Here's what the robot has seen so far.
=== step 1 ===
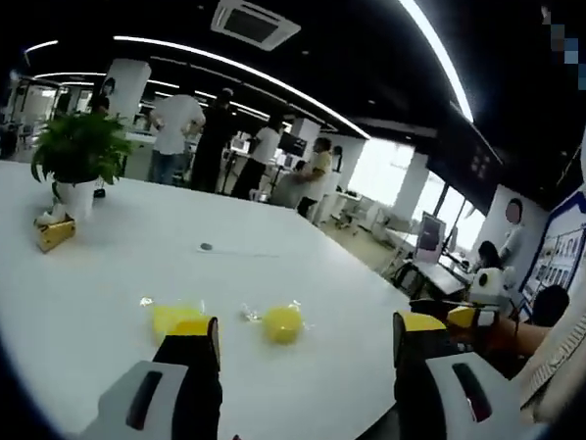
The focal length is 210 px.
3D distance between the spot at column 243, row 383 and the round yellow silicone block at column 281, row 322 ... 0.15 m
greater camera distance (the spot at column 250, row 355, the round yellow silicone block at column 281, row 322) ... the round yellow silicone block at column 281, row 322
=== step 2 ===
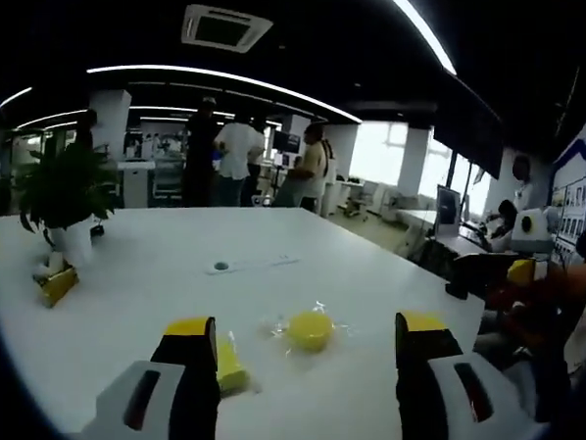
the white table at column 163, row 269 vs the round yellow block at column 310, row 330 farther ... the white table
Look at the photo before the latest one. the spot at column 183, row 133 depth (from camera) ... 1.98 m
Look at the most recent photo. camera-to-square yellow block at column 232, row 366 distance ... 0.23 m
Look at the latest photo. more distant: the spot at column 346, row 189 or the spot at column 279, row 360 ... the spot at column 346, row 189
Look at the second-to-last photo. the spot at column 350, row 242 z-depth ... 4.09 m
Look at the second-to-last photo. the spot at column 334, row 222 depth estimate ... 5.16 m
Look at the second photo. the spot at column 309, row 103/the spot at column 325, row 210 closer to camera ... the spot at column 325, row 210
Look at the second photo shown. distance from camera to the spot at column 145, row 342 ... 0.24 m
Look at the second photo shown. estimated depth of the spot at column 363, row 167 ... 5.61 m
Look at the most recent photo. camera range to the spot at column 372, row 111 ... 4.80 m
